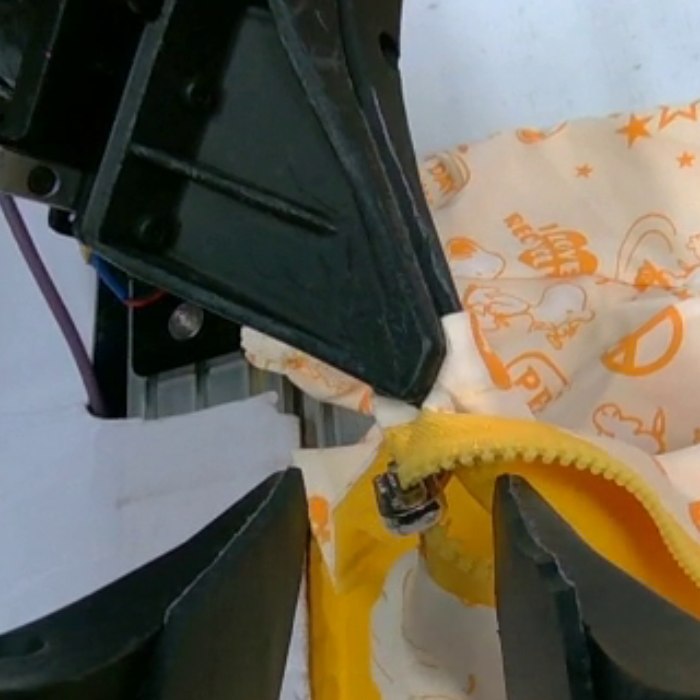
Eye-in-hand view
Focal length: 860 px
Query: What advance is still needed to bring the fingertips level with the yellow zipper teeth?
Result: About 0.4 in
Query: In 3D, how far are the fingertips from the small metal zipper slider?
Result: About 0.9 in
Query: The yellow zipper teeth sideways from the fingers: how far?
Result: 0.3 in right
